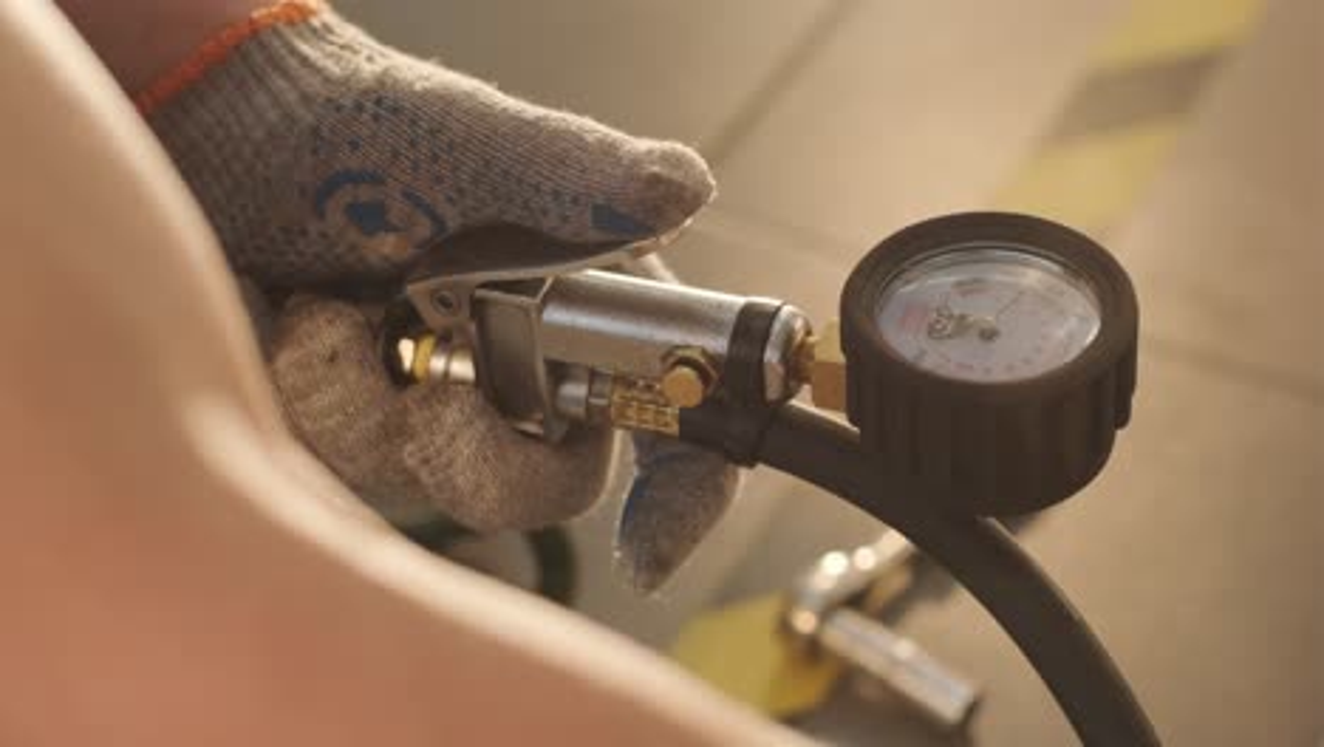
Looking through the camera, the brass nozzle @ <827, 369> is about 25.1 in away.
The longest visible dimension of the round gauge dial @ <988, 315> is 2.1 in.
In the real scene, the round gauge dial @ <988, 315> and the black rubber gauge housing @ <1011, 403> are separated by 1.7 in, point to point.
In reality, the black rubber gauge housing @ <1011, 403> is 2.8 in wide.
